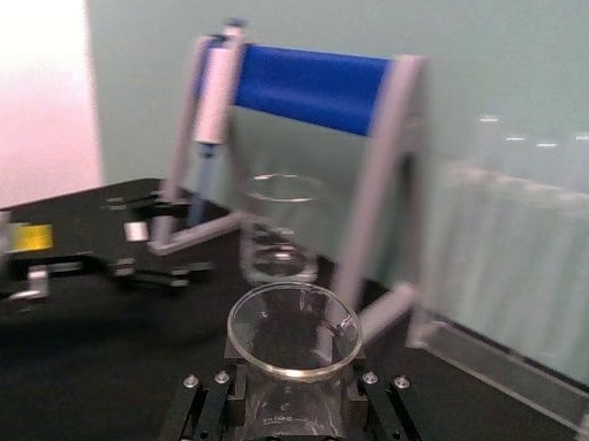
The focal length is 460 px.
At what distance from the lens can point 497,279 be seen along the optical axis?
0.456 metres

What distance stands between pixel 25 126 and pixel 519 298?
92.6cm

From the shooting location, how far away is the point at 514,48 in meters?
0.391

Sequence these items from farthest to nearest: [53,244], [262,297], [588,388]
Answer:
[588,388]
[53,244]
[262,297]

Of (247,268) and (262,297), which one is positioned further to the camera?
(247,268)

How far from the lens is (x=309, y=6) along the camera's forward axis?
524 mm

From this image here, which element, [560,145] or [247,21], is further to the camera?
[247,21]

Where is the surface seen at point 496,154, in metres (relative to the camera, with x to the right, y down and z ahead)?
(0.165, -0.054, 0.376)

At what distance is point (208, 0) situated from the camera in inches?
25.21

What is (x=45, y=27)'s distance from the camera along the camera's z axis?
851 millimetres

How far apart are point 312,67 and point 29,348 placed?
14.84 inches

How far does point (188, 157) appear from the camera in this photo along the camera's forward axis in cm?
54.5

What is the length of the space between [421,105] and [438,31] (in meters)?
0.097

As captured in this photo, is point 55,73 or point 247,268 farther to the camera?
point 55,73

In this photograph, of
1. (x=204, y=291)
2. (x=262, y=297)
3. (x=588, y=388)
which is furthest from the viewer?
(x=204, y=291)

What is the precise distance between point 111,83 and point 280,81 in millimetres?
597

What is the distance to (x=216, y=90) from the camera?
1.583 feet

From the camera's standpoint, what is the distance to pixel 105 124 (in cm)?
97.4

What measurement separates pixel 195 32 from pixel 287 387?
655mm

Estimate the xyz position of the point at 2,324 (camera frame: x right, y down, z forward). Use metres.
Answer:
(-0.293, 0.105, 0.444)

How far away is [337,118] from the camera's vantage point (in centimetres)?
41.4

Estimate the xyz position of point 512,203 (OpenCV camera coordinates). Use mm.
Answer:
(195, -16, 416)

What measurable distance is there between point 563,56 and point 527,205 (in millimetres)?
126
